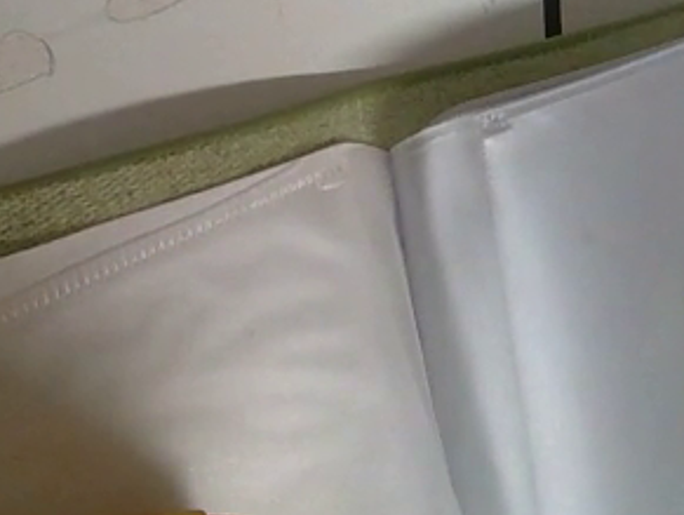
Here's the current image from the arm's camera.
Please tell me the depth of the point at (384, 146) as seen from the camera. Answer in a sentence.
Answer: The point at (384, 146) appears at a camera distance of 112 millimeters.
Please tell me the depth of the point at (161, 389) as seen from the camera. Answer in a sentence.
Answer: The point at (161, 389) appears at a camera distance of 92 millimeters.
Please tell me the depth of the point at (64, 146) as seen from the camera. Answer in a sentence.
Answer: The point at (64, 146) appears at a camera distance of 89 millimeters.
Please tell me the depth of the point at (530, 417) as seen from the camera. Answer in a sentence.
Answer: The point at (530, 417) appears at a camera distance of 121 millimeters.
Please tell me the depth of the point at (325, 415) as seen from the camera. Answer in a sentence.
Answer: The point at (325, 415) appears at a camera distance of 106 millimeters.
Please tell me the depth of the point at (393, 266) as seen from the camera. Answer in a sentence.
Answer: The point at (393, 266) appears at a camera distance of 112 millimeters.
